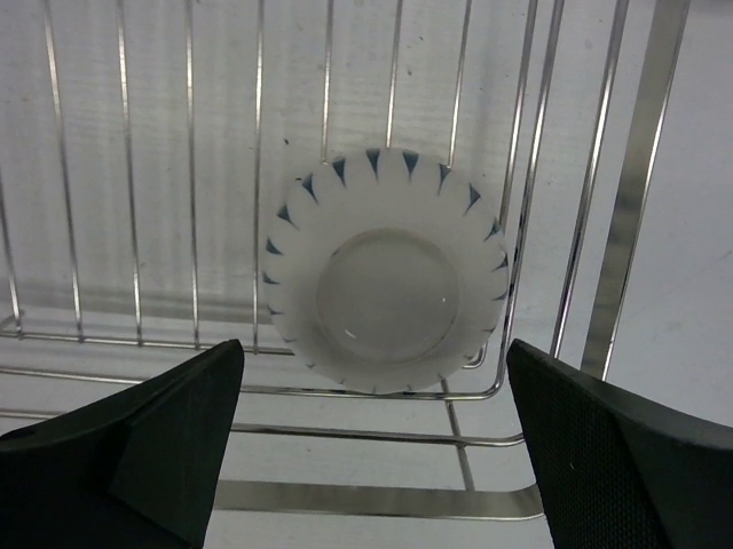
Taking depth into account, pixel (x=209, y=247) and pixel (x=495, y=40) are 182 mm apart.
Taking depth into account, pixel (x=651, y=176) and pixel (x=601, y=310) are 78 mm apart.
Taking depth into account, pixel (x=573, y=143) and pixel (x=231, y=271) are 195 mm apart.
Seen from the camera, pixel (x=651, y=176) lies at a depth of 240 mm.
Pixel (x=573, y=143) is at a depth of 234 mm.
